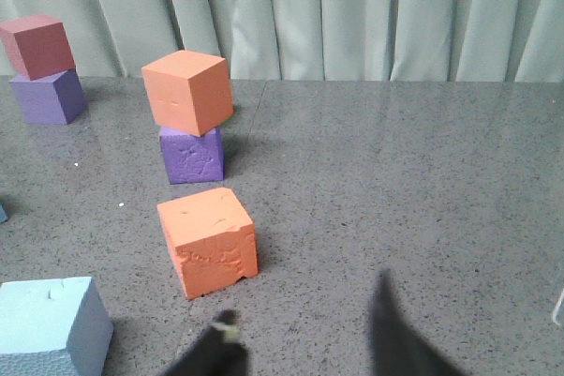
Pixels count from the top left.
To grab the chipped orange cube at pixel (x=207, y=225), do I steer left or right? Answer in JSON.
Answer: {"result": "left"}
Looking down the gripper's axis, how far ahead of the tips is the chipped orange cube at pixel (x=207, y=225) in cm? Answer in JSON.
Answer: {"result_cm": 23.7}
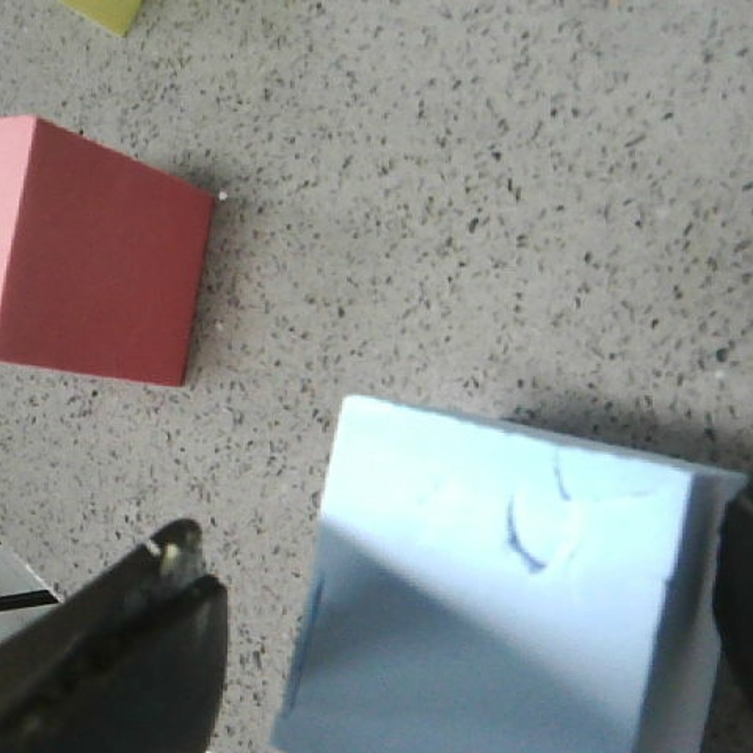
To grab the pink cube at pixel (x=79, y=243), do I steer left or right? Answer in JSON.
Answer: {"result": "left"}
Looking down the gripper's axis, how far ahead of the tips is the pink cube at pixel (x=79, y=243) in cm? Answer in JSON.
Answer: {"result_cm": 10.0}
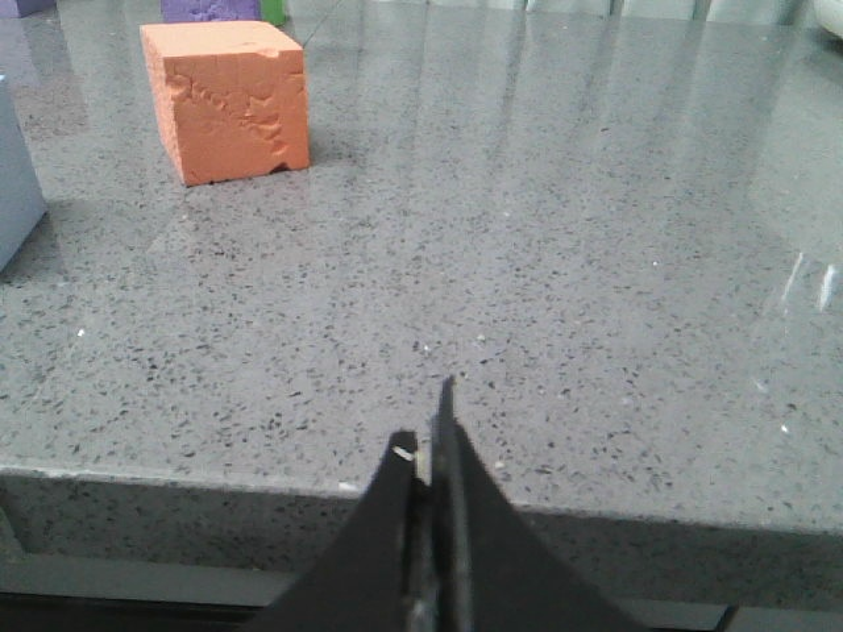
To grab the chipped orange cube at pixel (x=227, y=79), do I steer left or right? Answer in JSON.
Answer: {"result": "left"}
Looking down the gripper's axis, how far ahead of the tips is the chipped orange cube at pixel (x=227, y=79) in cm? Answer in JSON.
Answer: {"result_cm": 21.0}
